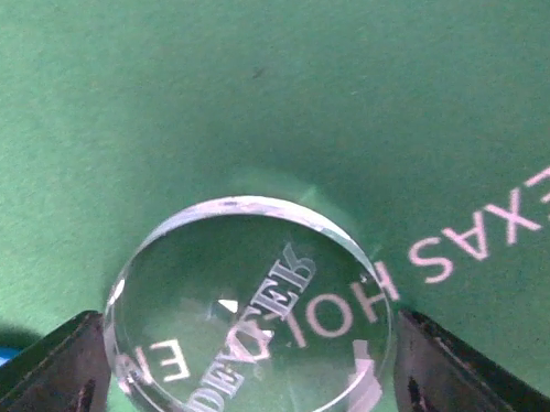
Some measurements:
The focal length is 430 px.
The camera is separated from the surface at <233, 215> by 85 mm.
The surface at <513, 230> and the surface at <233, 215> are 57 mm apart.
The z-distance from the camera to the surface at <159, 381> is 97 mm.
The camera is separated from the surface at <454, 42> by 78 mm.
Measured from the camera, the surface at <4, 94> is 81 mm away.
